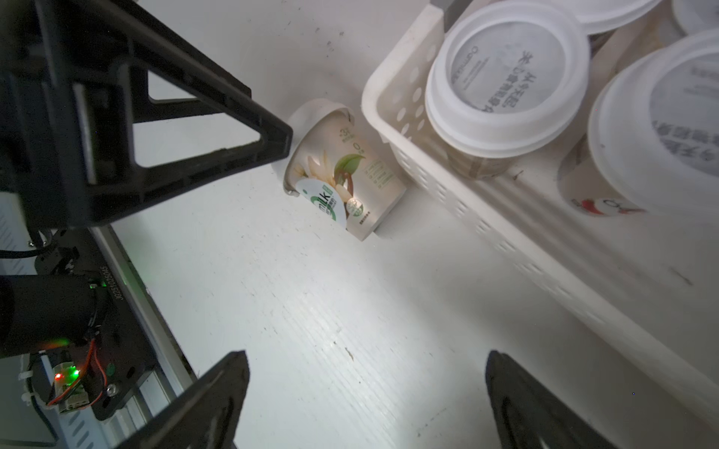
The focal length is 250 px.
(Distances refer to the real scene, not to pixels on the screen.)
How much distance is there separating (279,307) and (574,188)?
0.224 metres

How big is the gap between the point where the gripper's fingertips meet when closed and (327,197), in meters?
0.091

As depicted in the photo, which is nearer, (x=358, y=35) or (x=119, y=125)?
(x=119, y=125)

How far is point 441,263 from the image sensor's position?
0.185 m

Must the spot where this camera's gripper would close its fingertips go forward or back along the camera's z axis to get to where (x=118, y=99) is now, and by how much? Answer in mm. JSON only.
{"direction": "back", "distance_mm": 17}

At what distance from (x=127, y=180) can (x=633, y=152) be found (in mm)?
194

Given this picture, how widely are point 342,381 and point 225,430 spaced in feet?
0.396

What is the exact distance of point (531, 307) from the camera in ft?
0.549

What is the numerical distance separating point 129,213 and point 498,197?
0.672ft

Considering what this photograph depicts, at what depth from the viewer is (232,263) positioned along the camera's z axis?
0.231 meters

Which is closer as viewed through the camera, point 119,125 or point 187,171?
point 119,125

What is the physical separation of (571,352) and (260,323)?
22.5 centimetres

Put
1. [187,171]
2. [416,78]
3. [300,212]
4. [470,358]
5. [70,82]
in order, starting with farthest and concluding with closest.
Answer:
[300,212]
[470,358]
[416,78]
[187,171]
[70,82]

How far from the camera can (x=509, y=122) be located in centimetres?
11.3

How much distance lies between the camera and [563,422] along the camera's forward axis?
2.45 inches

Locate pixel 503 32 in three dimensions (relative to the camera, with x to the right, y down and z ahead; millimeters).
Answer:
(71, -90, 127)

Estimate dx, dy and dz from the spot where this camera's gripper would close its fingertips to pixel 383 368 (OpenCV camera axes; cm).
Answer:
(1.5, 4.8, 8.8)

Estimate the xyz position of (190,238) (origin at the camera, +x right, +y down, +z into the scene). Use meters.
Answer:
(-0.169, 0.014, 0.248)

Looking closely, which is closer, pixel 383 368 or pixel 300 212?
pixel 383 368

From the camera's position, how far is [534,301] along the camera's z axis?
16.7 centimetres

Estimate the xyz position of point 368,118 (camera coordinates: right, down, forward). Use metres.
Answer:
(0.003, -0.050, 0.128)

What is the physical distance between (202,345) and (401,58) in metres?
0.261

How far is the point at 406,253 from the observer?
0.633 ft

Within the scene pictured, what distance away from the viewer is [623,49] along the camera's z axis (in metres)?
0.176

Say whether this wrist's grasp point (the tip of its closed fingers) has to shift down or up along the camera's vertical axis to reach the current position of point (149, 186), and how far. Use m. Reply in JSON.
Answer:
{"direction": "up", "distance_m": 0.063}

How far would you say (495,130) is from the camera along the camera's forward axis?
0.380 ft

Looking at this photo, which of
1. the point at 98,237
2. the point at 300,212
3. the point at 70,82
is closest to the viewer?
the point at 70,82
